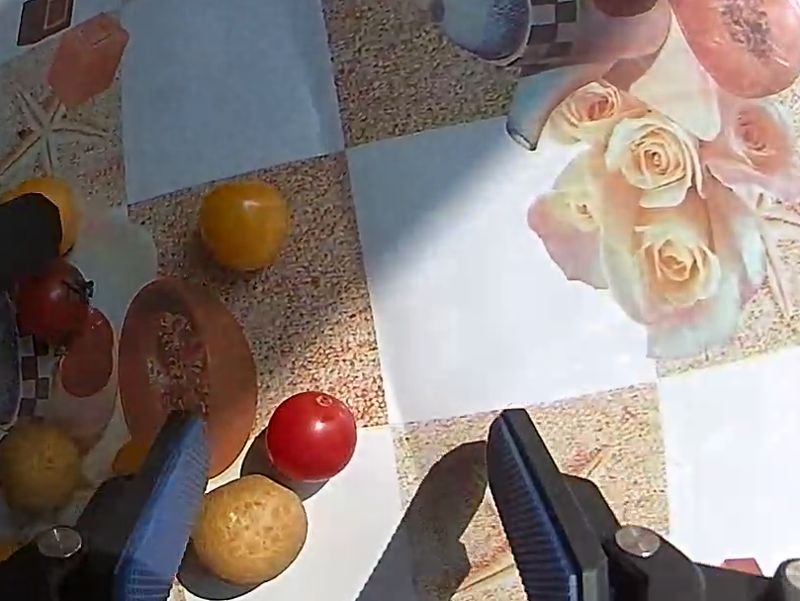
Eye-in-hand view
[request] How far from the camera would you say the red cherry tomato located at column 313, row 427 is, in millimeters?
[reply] Approx. 128 millimeters.
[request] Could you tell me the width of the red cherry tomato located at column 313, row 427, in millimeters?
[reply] Approx. 20 millimeters.
